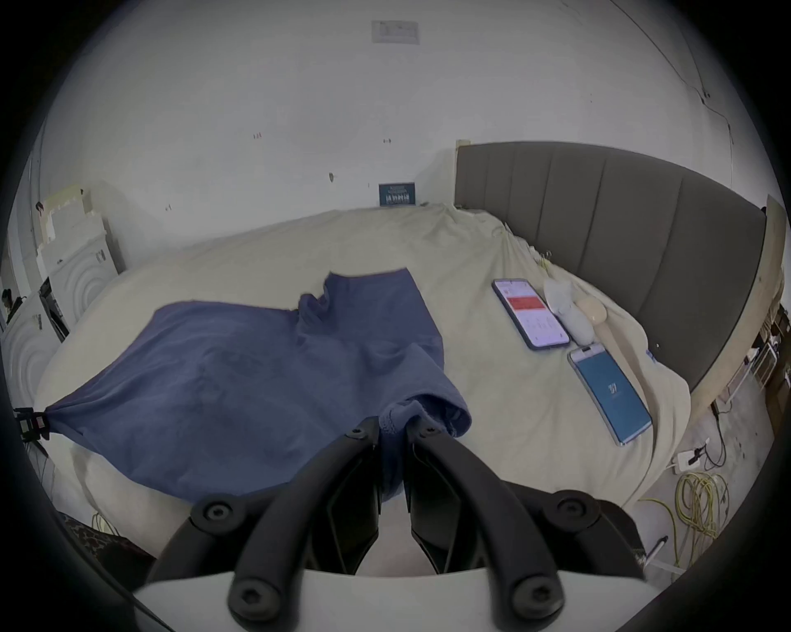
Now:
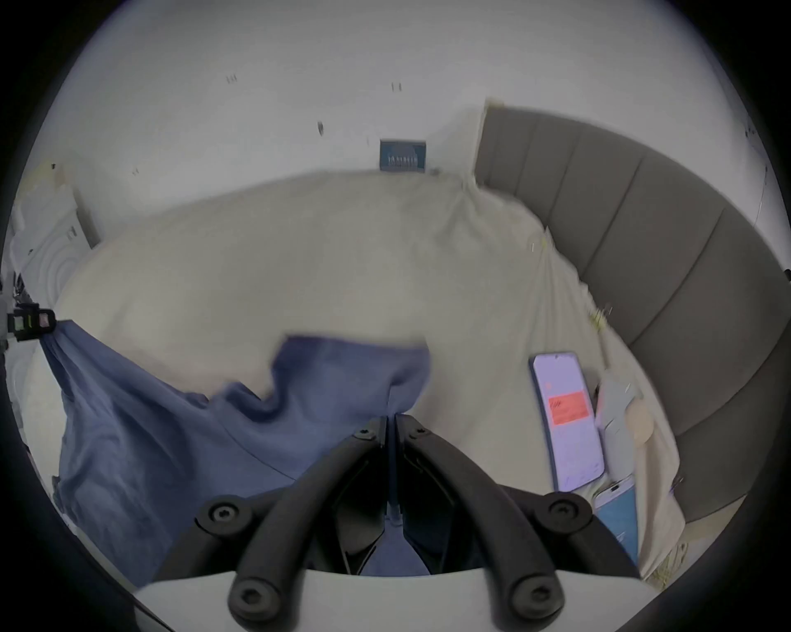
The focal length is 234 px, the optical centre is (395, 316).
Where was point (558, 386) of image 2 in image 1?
[515, 294]
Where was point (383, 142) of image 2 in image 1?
[381, 185]
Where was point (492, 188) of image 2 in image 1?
[467, 208]
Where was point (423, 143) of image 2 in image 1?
[412, 184]
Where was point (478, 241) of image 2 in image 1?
[454, 236]
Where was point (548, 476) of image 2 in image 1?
[520, 339]
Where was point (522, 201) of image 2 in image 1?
[488, 211]
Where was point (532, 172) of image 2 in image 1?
[491, 187]
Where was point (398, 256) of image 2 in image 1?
[400, 247]
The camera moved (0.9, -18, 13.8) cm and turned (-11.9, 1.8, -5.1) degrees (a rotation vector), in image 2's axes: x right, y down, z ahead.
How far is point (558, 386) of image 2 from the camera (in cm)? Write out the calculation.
In image 1: (515, 294)
Lens distortion: too large to triangulate
Estimated depth ≈ 22.5 cm
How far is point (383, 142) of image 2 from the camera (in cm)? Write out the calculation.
In image 1: (381, 185)
Lens distortion: too large to triangulate
Estimated depth ≈ 73.0 cm
